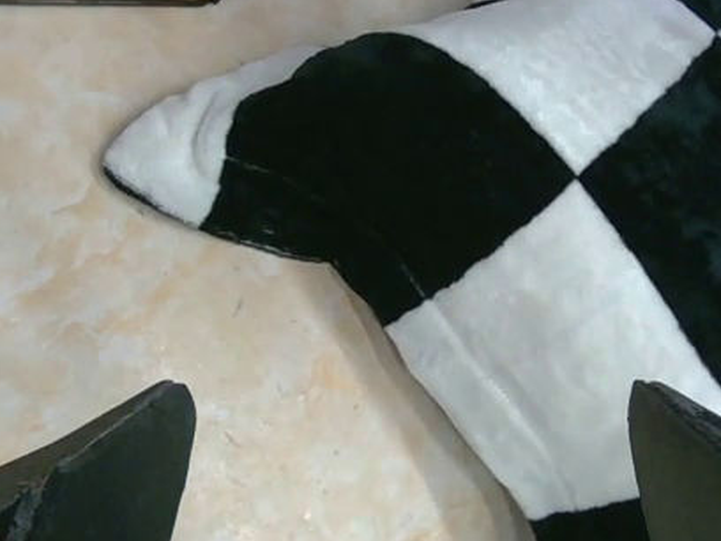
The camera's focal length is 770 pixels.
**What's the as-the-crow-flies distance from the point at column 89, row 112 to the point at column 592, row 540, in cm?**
~35.1 cm

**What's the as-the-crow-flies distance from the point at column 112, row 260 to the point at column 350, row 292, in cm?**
~13.9 cm

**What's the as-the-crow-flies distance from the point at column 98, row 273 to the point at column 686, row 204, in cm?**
~28.9 cm

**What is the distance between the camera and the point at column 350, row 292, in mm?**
~457 mm

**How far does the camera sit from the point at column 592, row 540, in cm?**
~41.3 cm

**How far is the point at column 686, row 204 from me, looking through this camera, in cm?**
~36.8 cm

